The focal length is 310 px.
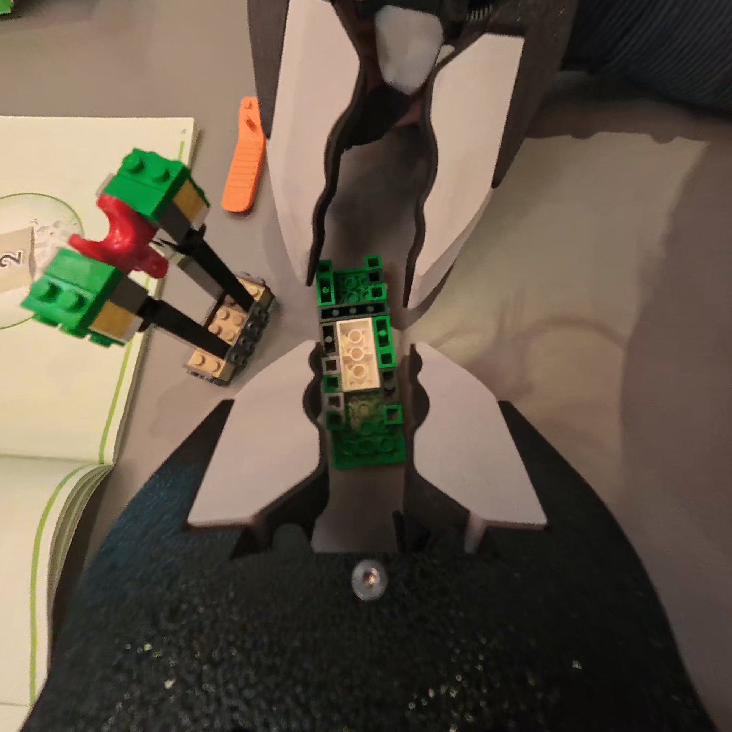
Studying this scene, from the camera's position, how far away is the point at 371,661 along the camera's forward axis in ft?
0.136

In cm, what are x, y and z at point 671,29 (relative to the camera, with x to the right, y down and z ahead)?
(14.7, -16.2, 14.8)

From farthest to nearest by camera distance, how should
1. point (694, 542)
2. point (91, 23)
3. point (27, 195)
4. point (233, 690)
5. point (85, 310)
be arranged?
point (91, 23)
point (27, 195)
point (694, 542)
point (85, 310)
point (233, 690)

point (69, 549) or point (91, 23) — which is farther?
point (91, 23)

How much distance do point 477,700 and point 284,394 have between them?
76 mm

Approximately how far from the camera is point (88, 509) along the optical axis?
139 mm

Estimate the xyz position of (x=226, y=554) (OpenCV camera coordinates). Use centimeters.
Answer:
(-2.5, 3.4, 5.6)

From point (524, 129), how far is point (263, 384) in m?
0.123

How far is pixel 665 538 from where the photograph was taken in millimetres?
130

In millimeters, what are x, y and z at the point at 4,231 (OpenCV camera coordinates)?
(-203, -76, 172)

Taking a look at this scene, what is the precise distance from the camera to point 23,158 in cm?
18.4

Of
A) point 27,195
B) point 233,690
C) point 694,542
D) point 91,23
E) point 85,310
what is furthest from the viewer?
point 91,23

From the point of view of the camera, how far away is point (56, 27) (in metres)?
0.212

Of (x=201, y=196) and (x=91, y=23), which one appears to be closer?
(x=201, y=196)

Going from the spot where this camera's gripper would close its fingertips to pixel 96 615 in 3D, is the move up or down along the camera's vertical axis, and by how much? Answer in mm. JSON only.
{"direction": "down", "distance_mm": 48}

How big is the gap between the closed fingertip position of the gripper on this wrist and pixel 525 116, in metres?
0.101

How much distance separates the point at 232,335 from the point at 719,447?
226mm

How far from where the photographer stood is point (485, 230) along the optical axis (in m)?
0.168

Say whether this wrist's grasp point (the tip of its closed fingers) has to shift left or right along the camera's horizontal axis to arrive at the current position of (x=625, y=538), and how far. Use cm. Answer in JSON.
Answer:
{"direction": "right", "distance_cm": 5.0}

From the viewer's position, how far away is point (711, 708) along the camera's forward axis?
0.381 feet

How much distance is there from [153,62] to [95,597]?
11.74 inches

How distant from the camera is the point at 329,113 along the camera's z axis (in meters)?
0.108

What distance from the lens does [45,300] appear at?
75 mm

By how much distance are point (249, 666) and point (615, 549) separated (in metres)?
0.065

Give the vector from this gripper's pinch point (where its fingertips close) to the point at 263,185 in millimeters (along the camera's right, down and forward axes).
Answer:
(-60, -96, 34)

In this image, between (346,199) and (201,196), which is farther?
(346,199)

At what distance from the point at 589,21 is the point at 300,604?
0.853 feet
